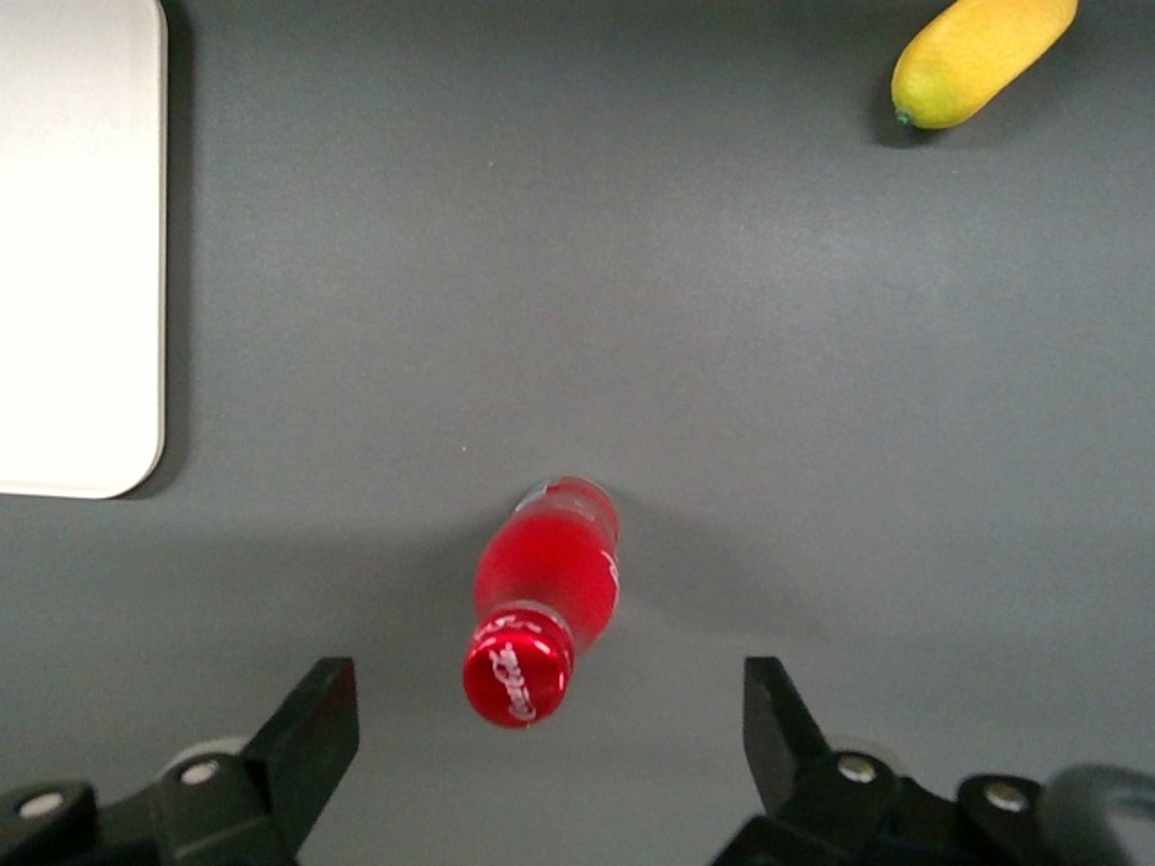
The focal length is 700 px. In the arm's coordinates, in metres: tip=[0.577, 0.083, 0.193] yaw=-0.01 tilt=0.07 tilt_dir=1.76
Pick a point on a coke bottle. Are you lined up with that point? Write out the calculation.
Coke bottle: at (544, 605)
Going straight down, the gripper lands at: (547, 646)
Offset right in the image ~ -0.002 m
Offset up in the image ~ 0.005 m
Image right, in the arm's axes = (cos(yaw), sin(yaw)) = (cos(-0.01), sin(-0.01)) = (1.000, -0.010)
Image up, in the arm's axes = (-sin(yaw), cos(yaw)) = (0.010, 1.000)
Move = offset right * image right + offset up * image up = -0.002 * (1.000, -0.010) + 0.005 * (0.010, 1.000) = (-0.002, 0.005) m
Target = tip + move = (0.577, 0.083) + (-0.002, 0.005) = (0.575, 0.088) m
Distance to move = sqrt((-0.002)**2 + 0.005**2) = 0.005 m
Lined up (within 0.02 m)? 0.005 < 0.02, so yes
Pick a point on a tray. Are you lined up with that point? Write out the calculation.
Tray: at (73, 253)
Going straight down, the gripper lands at: (547, 646)
Offset right in the image ~ -0.252 m
Offset up in the image ~ 0.139 m
Image right, in the arm's axes = (cos(yaw), sin(yaw)) = (cos(-0.01), sin(-0.01)) = (1.000, -0.010)
Image up, in the arm's axes = (-sin(yaw), cos(yaw)) = (0.010, 1.000)
Move = offset right * image right + offset up * image up = -0.252 * (1.000, -0.010) + 0.139 * (0.010, 1.000) = (-0.251, 0.142) m
Target = tip + move = (0.577, 0.083) + (-0.251, 0.142) = (0.326, 0.225) m
Distance to move = sqrt((-0.251)**2 + 0.142**2) = 0.288 m
Lined up (within 0.02 m)? 0.288 >= 0.02, so no
